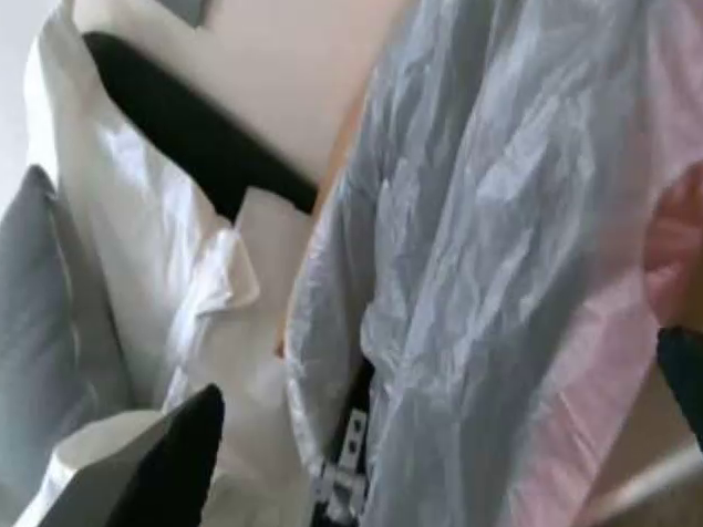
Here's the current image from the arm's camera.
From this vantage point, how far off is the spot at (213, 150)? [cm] 88.3 centimetres
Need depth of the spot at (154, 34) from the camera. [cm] 85.1 centimetres
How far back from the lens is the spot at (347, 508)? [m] 0.286 metres
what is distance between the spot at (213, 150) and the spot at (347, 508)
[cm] 67.5 centimetres
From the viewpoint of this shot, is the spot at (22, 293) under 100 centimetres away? yes
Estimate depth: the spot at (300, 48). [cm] 80.8 centimetres
